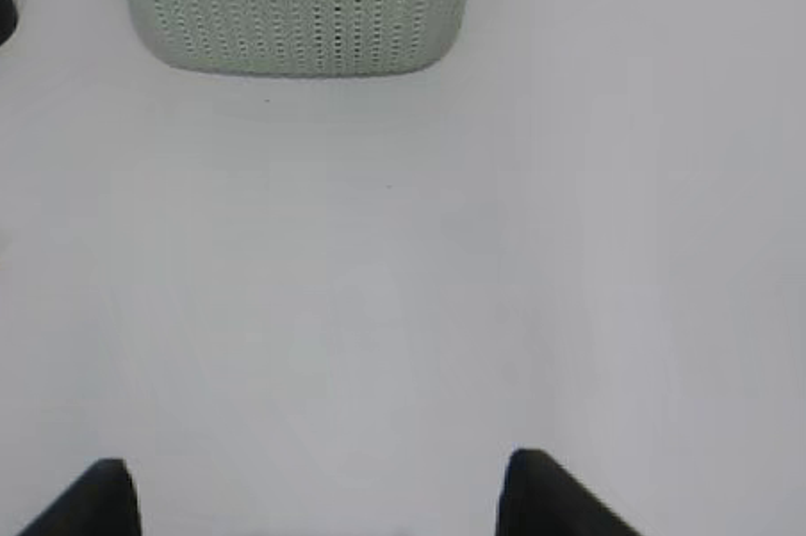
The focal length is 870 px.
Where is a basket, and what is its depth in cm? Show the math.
Location: (273, 9)
Opposite edges: (132, 9), (462, 9)
Size in the image = 462 - 132 = 330 px
True size ≈ 18.4 cm
Depth = focal length * true size / size in the image = 870 * 18.4 / 330 = 48.5 cm
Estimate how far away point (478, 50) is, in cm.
51.4
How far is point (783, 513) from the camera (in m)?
0.34
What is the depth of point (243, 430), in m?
0.38
